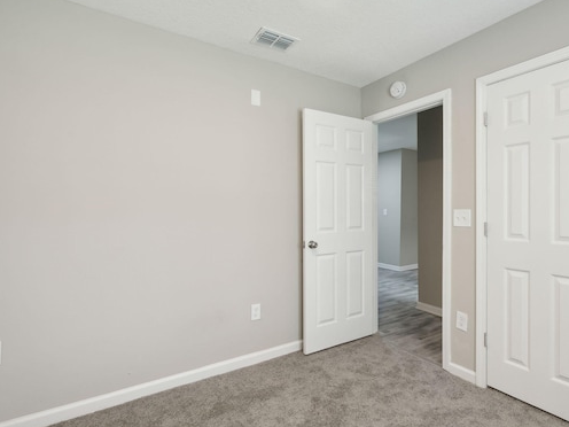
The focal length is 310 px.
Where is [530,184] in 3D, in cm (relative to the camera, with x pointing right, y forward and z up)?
(152, 182, 18)

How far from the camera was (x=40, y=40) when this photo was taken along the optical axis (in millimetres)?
1877

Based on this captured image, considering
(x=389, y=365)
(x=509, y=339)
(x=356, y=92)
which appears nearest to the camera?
(x=509, y=339)

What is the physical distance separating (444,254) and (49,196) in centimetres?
264

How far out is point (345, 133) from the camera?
9.22 feet

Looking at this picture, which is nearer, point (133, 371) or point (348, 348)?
point (133, 371)

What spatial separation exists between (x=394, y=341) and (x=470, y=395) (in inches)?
35.8

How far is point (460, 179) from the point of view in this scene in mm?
2204

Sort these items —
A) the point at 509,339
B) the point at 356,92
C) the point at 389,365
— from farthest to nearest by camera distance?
the point at 356,92, the point at 389,365, the point at 509,339

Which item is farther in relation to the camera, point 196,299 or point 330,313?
point 330,313

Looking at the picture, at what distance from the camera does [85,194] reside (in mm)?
1975

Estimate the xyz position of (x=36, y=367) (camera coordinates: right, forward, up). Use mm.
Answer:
(-1380, 1855, -865)

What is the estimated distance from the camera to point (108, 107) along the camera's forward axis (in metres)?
2.04

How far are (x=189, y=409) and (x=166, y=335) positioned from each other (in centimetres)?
49

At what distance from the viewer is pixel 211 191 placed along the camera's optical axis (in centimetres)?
237

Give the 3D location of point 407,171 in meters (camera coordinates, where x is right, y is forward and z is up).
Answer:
(2.61, 6.39, 0.88)

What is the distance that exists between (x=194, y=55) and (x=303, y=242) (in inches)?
64.9

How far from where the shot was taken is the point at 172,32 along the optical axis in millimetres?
2241

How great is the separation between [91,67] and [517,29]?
105 inches

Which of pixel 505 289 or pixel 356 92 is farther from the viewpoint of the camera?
pixel 356 92

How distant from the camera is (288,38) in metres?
2.27

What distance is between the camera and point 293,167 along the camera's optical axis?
272 cm

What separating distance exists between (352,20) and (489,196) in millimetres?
1496
